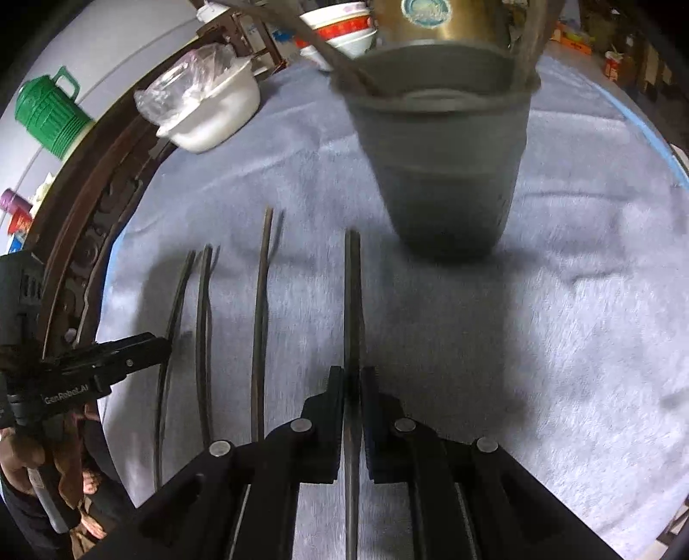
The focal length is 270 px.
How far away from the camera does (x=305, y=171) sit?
0.21 metres

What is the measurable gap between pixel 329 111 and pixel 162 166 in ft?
1.24

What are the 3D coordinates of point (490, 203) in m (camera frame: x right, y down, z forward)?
(0.058, -0.041, 0.091)

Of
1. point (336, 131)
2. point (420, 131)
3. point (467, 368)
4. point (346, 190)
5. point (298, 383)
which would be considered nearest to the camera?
point (420, 131)

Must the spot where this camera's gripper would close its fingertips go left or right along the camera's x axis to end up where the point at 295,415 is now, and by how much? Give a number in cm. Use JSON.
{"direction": "left", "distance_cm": 3.1}

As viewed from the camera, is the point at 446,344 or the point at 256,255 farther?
the point at 256,255

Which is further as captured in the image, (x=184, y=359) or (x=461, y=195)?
(x=184, y=359)

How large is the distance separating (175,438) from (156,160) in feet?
1.80

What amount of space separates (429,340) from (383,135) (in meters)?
0.10

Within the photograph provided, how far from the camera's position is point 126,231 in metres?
0.33

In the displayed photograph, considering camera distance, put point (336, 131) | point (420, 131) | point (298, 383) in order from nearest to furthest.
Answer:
point (420, 131) → point (298, 383) → point (336, 131)

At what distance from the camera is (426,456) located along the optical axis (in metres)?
0.06

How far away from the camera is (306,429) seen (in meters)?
0.08

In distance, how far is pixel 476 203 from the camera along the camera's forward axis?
3.60 inches

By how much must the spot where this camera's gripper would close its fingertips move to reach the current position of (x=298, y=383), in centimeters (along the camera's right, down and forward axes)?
(-3.0, 0.9, 1.6)

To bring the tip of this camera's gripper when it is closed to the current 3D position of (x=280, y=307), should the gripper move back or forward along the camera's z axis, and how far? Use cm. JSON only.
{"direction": "forward", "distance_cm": 3.6}

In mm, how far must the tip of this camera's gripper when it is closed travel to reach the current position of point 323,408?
41

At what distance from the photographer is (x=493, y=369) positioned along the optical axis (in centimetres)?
11.3

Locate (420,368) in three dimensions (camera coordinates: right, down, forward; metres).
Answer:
(0.036, 0.032, 0.126)

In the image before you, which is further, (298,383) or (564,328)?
(298,383)

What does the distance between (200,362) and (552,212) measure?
0.885 feet

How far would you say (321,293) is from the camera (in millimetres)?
158

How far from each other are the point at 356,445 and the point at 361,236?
12.1 centimetres

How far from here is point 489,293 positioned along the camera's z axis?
12.4 cm

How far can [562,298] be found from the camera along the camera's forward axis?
10.7 cm

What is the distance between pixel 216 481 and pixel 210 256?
0.20 m

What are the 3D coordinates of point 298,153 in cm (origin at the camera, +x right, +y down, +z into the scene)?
(-4.7, -14.3, 22.0)
